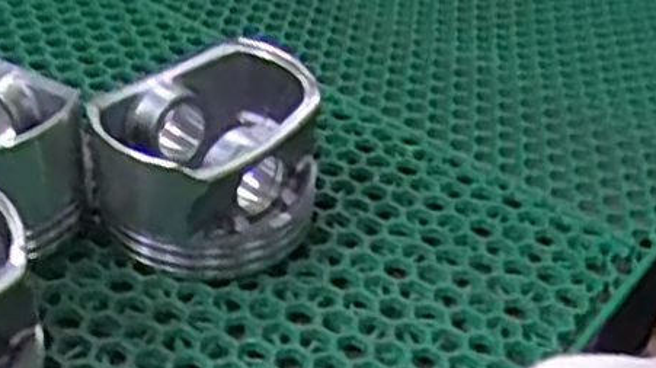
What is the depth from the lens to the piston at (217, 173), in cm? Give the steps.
Edge pixels: (218, 43), (218, 280)
Actual span parallel to the image plane ≈ 8.1 cm
Apparent span = 280 − 43 = 237 px
Focal length ≈ 960 px
Depth = focal length × actual span ÷ apparent span = 960 × 8.1 ÷ 237 = 32.8 cm
